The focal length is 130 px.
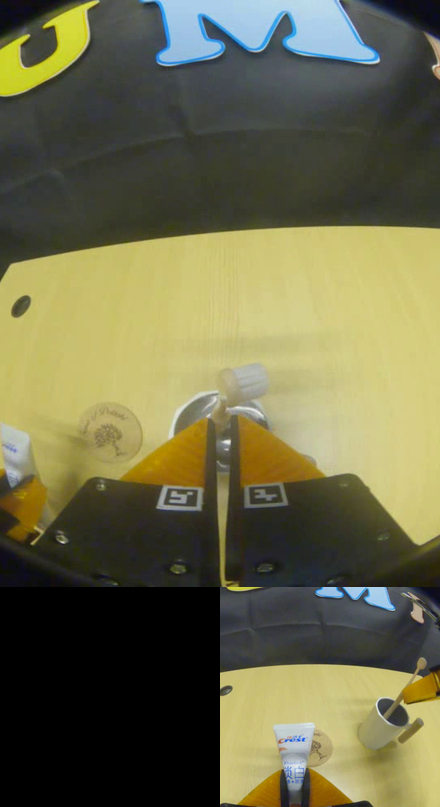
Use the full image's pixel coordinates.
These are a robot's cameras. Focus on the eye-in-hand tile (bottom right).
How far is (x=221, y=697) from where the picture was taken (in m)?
0.440

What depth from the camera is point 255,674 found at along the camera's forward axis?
23.38 inches

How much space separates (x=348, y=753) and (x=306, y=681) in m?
0.390

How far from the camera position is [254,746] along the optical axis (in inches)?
12.34

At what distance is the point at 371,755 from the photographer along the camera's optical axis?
36.3cm

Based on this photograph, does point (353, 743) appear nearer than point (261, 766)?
No

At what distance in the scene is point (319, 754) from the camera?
335mm

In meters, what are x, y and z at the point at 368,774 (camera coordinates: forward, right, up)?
(0.310, 0.131, -0.245)

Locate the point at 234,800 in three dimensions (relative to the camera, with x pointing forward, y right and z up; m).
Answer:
(0.163, -0.225, -0.306)

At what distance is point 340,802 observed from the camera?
64 millimetres

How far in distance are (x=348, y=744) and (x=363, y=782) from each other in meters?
0.146

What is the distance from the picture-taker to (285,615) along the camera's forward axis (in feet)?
1.680

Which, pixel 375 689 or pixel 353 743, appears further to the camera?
pixel 375 689

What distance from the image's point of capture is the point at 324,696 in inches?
20.80

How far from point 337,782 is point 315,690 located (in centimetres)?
39.8

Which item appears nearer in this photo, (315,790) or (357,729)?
(315,790)

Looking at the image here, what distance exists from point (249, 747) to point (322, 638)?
660 millimetres
